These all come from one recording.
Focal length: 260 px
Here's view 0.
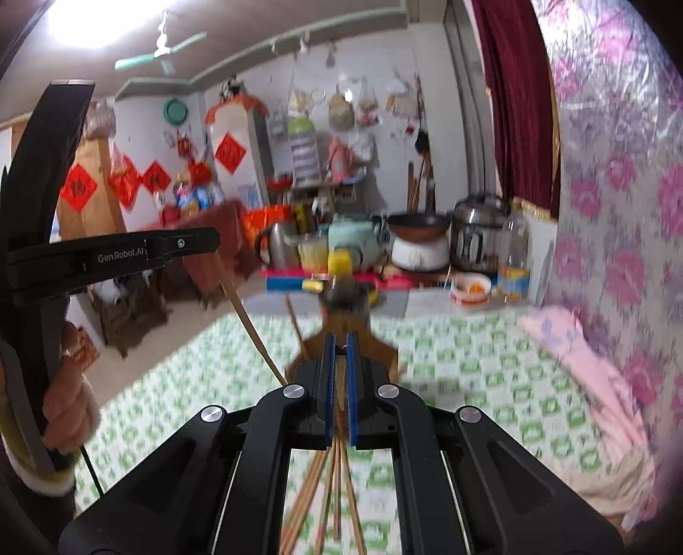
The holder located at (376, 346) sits 0.34 m from the camera.
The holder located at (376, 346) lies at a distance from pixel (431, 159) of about 2.11 m.
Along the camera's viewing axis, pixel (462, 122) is 1.75 m out.
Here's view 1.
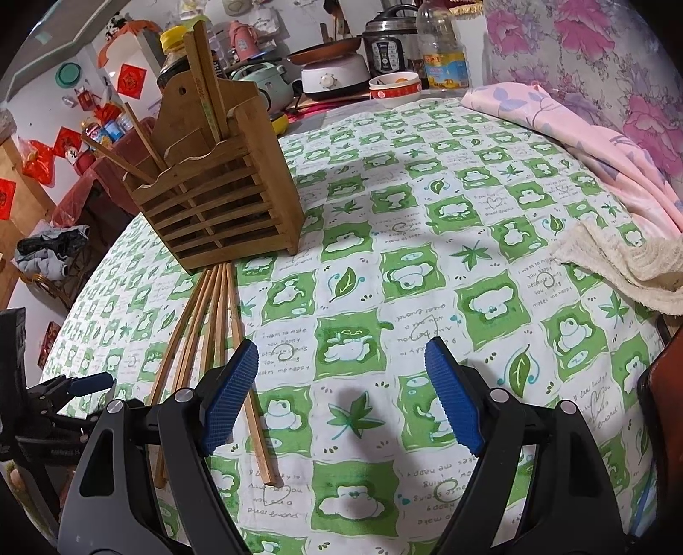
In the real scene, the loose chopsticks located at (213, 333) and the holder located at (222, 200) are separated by 0.11 m, point to point.
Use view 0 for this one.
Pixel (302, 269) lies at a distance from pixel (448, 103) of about 1.83 m.
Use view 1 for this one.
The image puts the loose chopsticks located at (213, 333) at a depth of 0.20 m.
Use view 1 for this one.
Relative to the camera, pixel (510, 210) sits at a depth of 0.19 m.
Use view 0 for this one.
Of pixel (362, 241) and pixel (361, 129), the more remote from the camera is pixel (361, 129).
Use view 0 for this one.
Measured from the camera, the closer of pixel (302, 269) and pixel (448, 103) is pixel (302, 269).
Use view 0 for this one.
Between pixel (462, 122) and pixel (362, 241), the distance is 1.65 m.
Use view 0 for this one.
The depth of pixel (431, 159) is 2.01 m.
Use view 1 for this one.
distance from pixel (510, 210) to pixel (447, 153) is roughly 0.13 m
